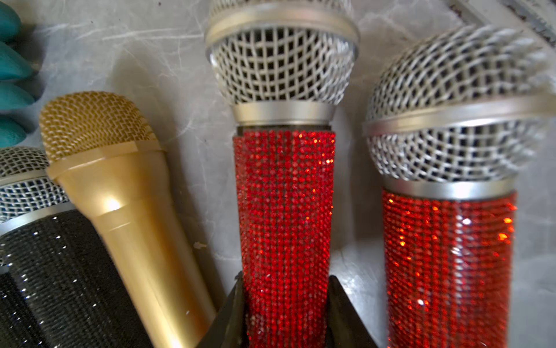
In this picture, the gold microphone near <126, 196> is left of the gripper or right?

Left, as far as I can tell.

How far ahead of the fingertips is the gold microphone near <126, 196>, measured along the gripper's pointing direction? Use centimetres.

Approximately 1.7 cm.

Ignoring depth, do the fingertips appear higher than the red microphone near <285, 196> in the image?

No.

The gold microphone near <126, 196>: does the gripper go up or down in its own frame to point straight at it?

It's up.

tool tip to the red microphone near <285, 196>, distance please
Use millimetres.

It measures 53 mm.

